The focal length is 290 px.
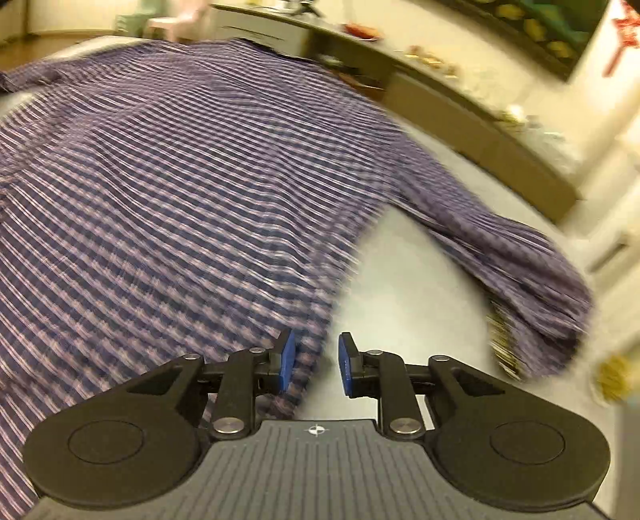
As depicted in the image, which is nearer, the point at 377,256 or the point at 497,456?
the point at 497,456

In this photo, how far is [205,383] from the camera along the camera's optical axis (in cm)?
7.8

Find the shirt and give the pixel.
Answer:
[179,180]

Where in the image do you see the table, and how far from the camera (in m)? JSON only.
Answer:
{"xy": [400, 288], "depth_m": 0.242}

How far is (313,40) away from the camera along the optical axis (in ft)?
4.136

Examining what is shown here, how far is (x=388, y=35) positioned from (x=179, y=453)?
6.267 ft

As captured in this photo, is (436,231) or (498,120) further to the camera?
(498,120)

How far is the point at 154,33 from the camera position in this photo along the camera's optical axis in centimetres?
147.0

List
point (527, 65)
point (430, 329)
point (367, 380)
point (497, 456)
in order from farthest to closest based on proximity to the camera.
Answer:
point (527, 65)
point (430, 329)
point (367, 380)
point (497, 456)

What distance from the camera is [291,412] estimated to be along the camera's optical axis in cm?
13.9

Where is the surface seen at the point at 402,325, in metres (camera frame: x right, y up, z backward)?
(0.068, -0.044, -0.221)

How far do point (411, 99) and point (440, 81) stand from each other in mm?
183

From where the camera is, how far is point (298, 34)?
3.962 feet

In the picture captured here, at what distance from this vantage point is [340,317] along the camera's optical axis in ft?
0.684

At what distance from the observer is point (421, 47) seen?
1278 millimetres

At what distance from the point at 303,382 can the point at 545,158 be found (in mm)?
1713

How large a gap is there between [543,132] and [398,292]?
174.1 cm

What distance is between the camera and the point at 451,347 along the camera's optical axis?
22.1 centimetres

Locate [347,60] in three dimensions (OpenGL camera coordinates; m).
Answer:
(0.190, 1.161, -1.381)
